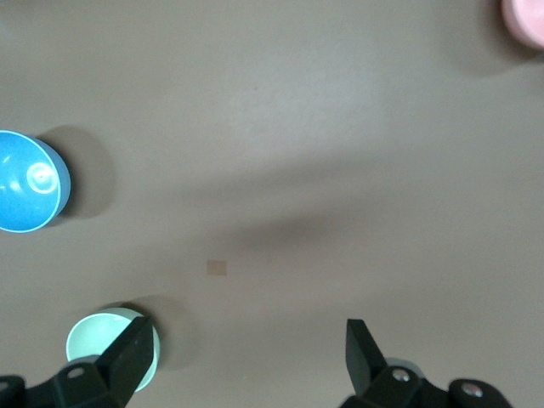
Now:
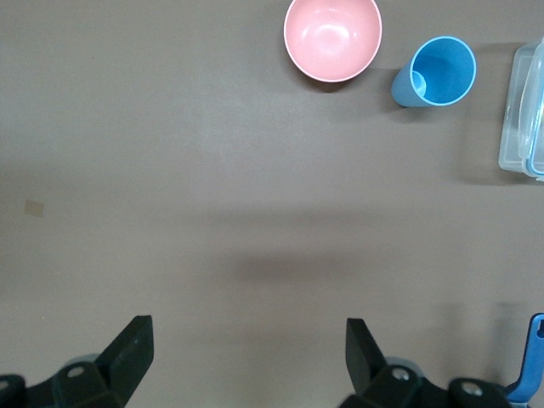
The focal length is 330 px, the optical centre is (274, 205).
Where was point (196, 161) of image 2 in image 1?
[393, 180]
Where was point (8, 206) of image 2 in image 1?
[190, 271]
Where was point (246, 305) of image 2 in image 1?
[469, 327]
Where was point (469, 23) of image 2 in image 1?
out of view
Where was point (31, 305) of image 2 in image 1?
[230, 367]
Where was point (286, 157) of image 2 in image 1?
[499, 153]
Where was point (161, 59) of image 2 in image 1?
[335, 71]
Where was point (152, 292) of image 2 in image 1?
hidden
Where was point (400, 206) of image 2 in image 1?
out of view
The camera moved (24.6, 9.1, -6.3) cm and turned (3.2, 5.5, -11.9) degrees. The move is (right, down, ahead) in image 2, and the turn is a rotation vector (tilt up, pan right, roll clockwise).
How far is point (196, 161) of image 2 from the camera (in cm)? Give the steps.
In image 1: (393, 180)
Lens distortion: small
Corrected for the turn = (393, 180) rotated by (-3.2, -5.5, 11.9) degrees = (359, 220)
Parallax in x = 359 - 196 = 163 px
Pixels from centre = 359 - 274 = 85 px
Depth = (focal length · move right - pixels from centre · move ahead) / parallax = (330 · 24.6 - 85 · (-6.3)) / 163 = (8118 - (-535.5)) / 163 = 8653.5 / 163 = 53.1 cm
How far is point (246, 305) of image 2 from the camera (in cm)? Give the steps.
In image 1: (469, 327)
Lens distortion: small
Corrected for the turn = (469, 327) rotated by (-3.2, -5.5, 11.9) degrees = (403, 376)
Parallax in x = 403 - 246 = 157 px
Pixels from centre = 403 - 274 = 129 px
Depth = (focal length · move right - pixels from centre · move ahead) / parallax = (330 · 24.6 - 129 · (-6.3)) / 157 = (8118 - (-812.7)) / 157 = 8930.7 / 157 = 56.9 cm
